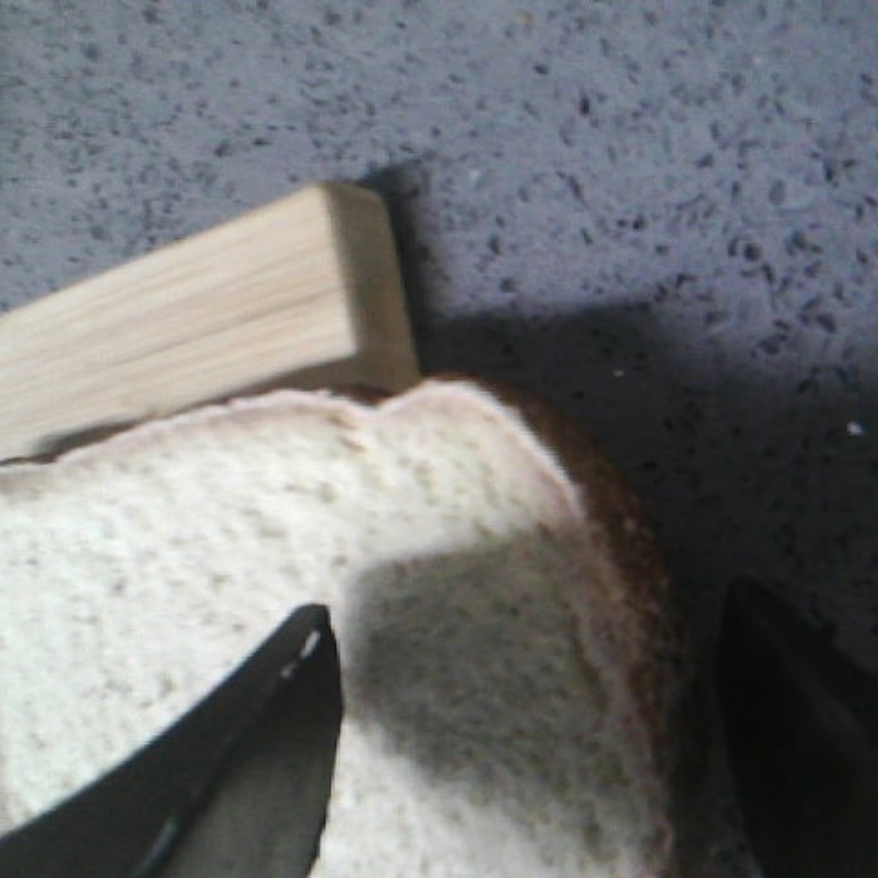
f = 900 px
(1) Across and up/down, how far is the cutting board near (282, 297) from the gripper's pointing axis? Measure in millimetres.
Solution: left by 45 / up by 35
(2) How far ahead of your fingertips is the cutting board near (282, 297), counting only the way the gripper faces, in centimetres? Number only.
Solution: 5.6
